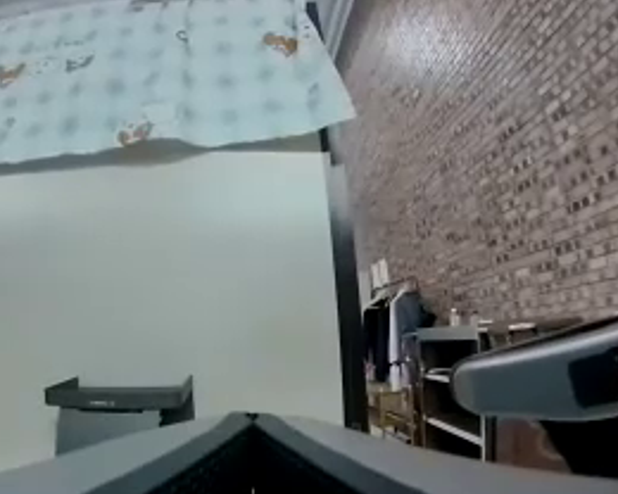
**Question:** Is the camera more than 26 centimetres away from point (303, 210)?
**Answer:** yes

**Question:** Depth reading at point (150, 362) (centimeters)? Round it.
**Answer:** 48 centimetres

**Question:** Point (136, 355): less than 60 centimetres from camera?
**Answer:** yes

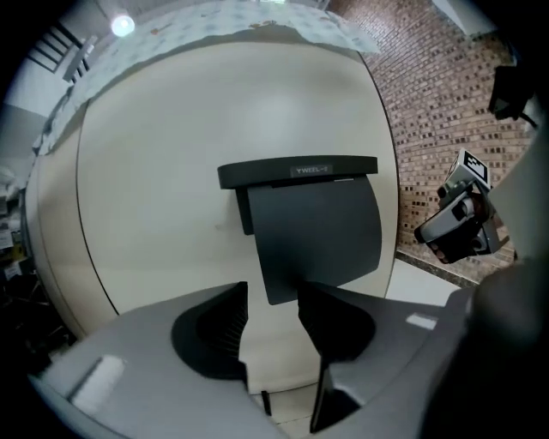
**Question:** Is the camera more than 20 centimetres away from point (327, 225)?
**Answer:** no

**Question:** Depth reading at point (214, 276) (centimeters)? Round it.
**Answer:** 23 centimetres

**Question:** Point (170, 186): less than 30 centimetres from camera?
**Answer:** yes

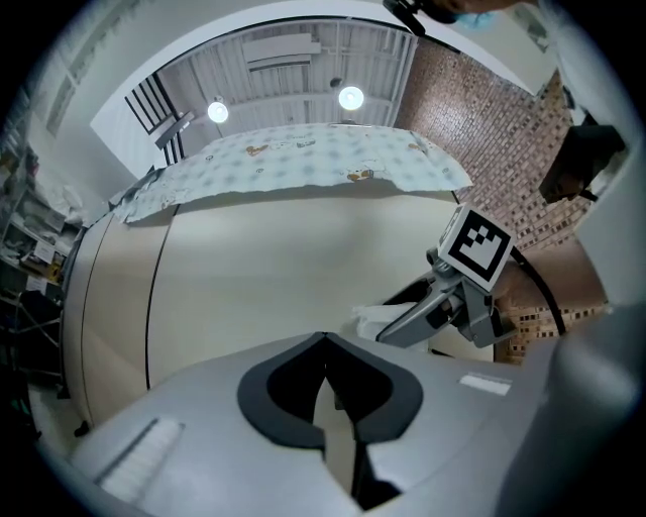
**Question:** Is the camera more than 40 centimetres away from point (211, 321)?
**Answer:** no

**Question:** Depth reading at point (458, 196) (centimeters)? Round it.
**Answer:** 37 centimetres

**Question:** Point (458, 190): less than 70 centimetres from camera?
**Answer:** yes

